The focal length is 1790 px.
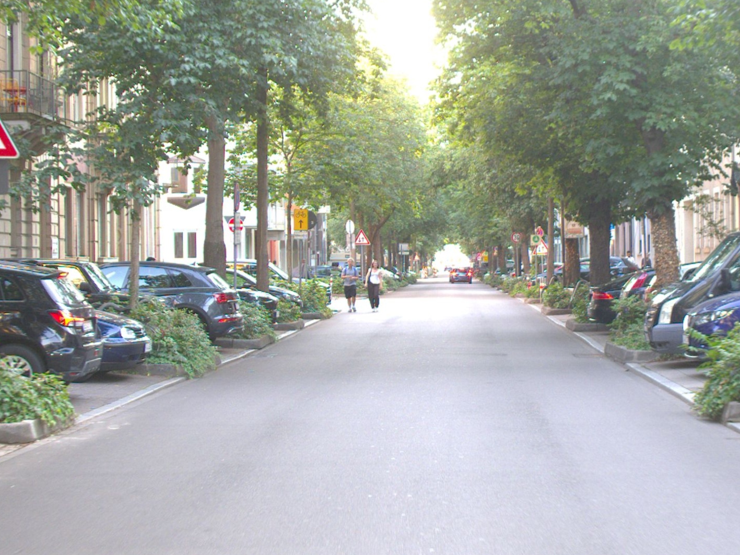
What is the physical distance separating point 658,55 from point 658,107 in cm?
87

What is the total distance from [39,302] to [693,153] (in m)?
13.5

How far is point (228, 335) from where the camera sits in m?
32.7

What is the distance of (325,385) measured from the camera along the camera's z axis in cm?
2404

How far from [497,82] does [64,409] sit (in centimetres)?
3500

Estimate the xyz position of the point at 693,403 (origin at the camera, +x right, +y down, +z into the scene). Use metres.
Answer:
(3.79, 1.47, 20.90)

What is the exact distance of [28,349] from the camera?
20.1 metres

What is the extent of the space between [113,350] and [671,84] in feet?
45.0

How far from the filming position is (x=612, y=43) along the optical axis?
97.2 ft

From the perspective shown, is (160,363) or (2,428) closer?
(2,428)

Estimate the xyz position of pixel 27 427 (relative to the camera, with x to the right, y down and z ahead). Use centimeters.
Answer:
(-311, 136, 1626)

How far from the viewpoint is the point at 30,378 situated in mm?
17185

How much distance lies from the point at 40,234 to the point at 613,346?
15606mm

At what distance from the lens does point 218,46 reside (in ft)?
83.6

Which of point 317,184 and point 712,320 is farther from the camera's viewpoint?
point 317,184

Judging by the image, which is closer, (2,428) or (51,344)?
(2,428)

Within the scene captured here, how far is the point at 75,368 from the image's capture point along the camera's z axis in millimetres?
20107

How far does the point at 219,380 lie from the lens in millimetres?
25483

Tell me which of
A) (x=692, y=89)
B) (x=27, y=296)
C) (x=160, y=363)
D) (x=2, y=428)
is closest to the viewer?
(x=2, y=428)

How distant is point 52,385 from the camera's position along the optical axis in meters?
17.5

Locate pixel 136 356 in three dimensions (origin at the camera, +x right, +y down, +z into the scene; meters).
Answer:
(-3.10, 1.04, 23.73)

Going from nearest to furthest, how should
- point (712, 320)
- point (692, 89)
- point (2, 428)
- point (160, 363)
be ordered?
point (2, 428) → point (712, 320) → point (160, 363) → point (692, 89)

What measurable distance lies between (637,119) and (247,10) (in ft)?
26.3
